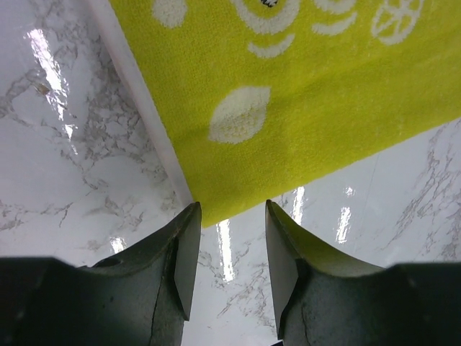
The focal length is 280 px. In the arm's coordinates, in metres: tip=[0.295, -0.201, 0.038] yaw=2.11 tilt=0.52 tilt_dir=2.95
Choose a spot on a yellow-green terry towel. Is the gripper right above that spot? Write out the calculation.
Yellow-green terry towel: at (274, 93)
Where the gripper would land: (220, 192)
Error right in the picture ~ 0.032 m
Error up in the picture ~ 0.053 m
Picture right, in the arm's axes = (cos(yaw), sin(yaw)) = (cos(2.11), sin(2.11)) = (-0.513, 0.858)
Picture up, in the arm's axes = (-sin(yaw), cos(yaw)) = (-0.858, -0.513)
Move = error right * picture right + error up * picture up = 0.032 * (-0.513, 0.858) + 0.053 * (-0.858, -0.513) = (-0.062, 0.000) m
New position = tip + move = (0.295, -0.201) + (-0.062, 0.000) = (0.233, -0.201) m
Distance to move = sqrt((-0.062)**2 + 0.000**2) = 0.062 m
Lined up (within 0.02 m)? 0.062 >= 0.02, so no
